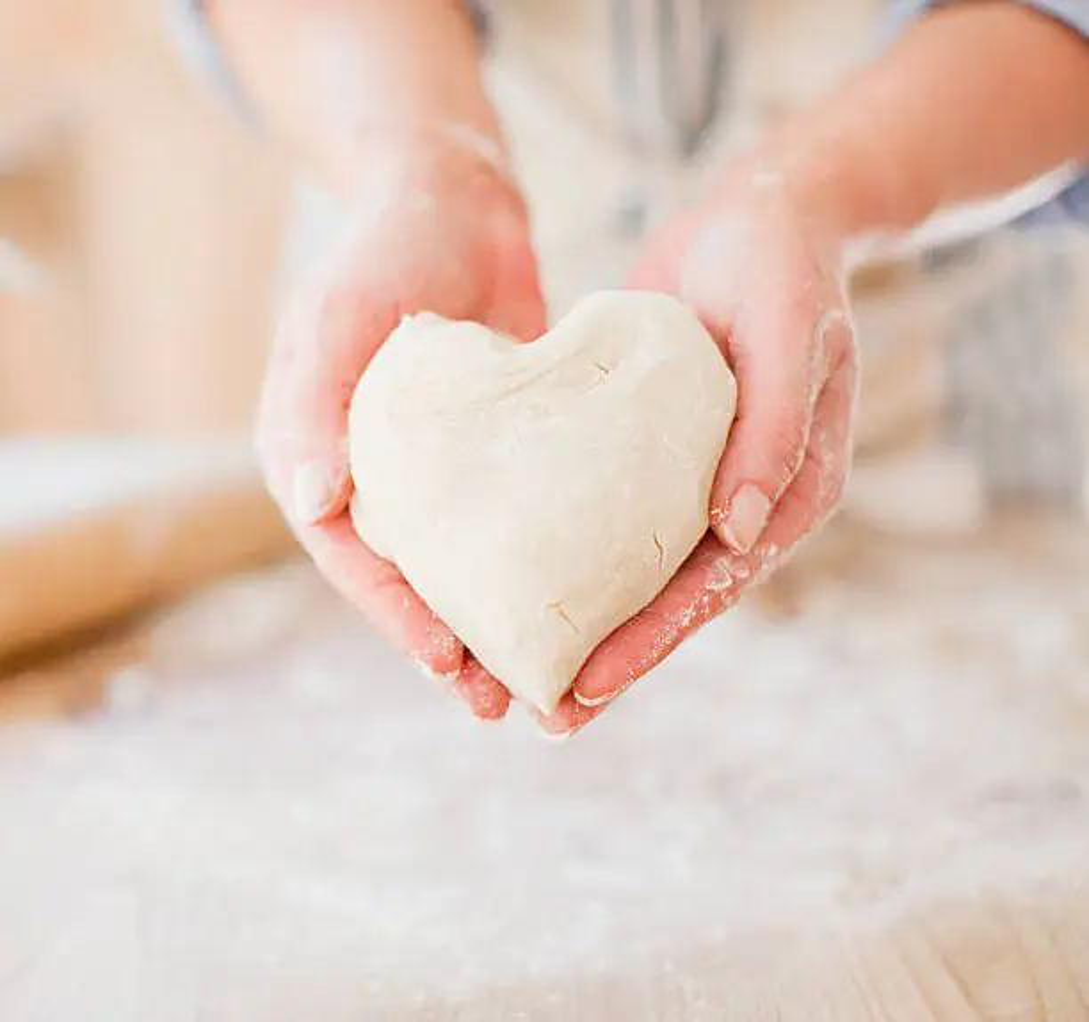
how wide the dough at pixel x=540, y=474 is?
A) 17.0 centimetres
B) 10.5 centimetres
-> B) 10.5 centimetres
